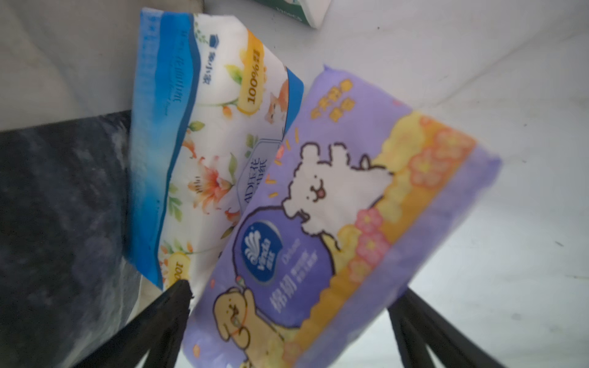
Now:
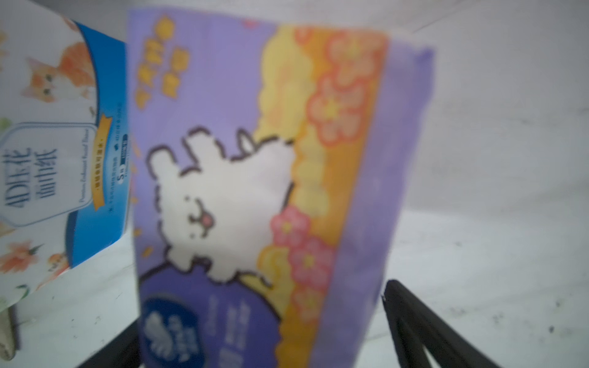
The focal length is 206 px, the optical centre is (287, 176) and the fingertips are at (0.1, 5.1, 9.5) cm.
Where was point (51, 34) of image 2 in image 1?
[279, 75]
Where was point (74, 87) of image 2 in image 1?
[280, 112]
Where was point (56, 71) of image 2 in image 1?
[277, 101]
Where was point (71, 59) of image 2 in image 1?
[282, 92]
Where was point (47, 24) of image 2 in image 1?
[278, 69]
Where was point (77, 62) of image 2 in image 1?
[284, 94]
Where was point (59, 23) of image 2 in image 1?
[281, 68]
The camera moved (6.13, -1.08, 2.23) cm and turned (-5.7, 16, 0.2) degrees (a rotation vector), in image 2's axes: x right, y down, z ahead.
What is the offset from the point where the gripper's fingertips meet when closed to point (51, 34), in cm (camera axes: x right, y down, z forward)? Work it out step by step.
Same point in image 1: (279, 75)
Lens distortion: small
Without the rotation = (279, 75) rotated by (5.7, -16, -0.2) degrees = (216, 42)
Parallax in x = 216 - 51 = 165 px
Pixels from centre = 216 - 287 = -71 px
Depth = (focal length · move right - pixels from centre · move ahead) / parallax = (206 · 6.13 - (-71) · 2.23) / 165 = (1262.78 - (-158.33)) / 165 = 1421.11 / 165 = 8.6 cm
Right of the camera ≈ -9.9 cm
Down from the camera ≈ -5.6 cm
From the fingertips = (right, down, depth) - fingertips = (-9.9, -5.6, 8.6) - (0.1, 5.1, 9.5) = (-10.0, -10.7, -0.9) cm
Between the fingers? no
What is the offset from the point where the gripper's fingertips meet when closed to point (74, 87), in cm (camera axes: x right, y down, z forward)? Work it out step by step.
Same point in image 1: (280, 112)
Lens distortion: small
Without the rotation = (280, 112) rotated by (5.7, -16, -0.2) degrees = (218, 85)
Parallax in x = 218 - 74 = 144 px
Pixels from centre = 218 - 287 = -69 px
Depth = (focal length · move right - pixels from centre · move ahead) / parallax = (206 · 6.13 - (-69) · 2.23) / 144 = (1262.78 - (-153.87)) / 144 = 1416.65 / 144 = 9.8 cm
Right of the camera ≈ -10.2 cm
Down from the camera ≈ -3.9 cm
From the fingertips = (right, down, depth) - fingertips = (-10.2, -3.9, 9.8) - (0.1, 5.1, 9.5) = (-10.3, -9.0, 0.3) cm
Between the fingers? no
